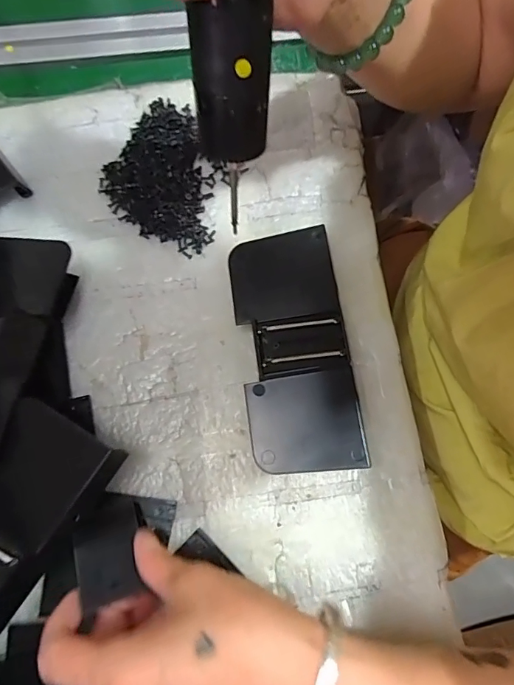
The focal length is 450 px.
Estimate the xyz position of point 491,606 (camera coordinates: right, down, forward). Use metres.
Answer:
(0.533, 0.601, 0.961)

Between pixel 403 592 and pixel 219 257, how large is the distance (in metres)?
0.26

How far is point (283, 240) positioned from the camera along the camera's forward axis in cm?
31.9

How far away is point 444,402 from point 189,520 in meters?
0.21

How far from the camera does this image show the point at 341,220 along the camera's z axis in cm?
33.8

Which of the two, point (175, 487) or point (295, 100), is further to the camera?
point (295, 100)

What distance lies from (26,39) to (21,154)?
0.389 feet

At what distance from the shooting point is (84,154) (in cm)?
36.3

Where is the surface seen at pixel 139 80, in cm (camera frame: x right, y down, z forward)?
(-9.6, -21.7, 38.9)

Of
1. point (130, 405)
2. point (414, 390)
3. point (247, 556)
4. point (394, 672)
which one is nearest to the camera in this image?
point (394, 672)

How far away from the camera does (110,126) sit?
14.59 inches

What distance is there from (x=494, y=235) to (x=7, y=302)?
307mm

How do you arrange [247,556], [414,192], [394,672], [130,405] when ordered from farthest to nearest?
[414,192], [130,405], [247,556], [394,672]

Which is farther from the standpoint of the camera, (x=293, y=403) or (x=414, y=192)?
(x=414, y=192)

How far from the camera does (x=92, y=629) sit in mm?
240

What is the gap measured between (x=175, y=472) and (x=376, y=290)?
0.19 metres

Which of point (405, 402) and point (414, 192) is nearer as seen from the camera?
point (405, 402)

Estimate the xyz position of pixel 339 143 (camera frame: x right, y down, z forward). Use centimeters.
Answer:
(6.7, -15.8, 35.7)

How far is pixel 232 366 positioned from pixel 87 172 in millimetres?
190

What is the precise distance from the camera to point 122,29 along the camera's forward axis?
0.41 meters

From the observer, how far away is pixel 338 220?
0.34m

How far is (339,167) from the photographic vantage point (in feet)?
1.15

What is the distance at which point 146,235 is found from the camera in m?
0.34
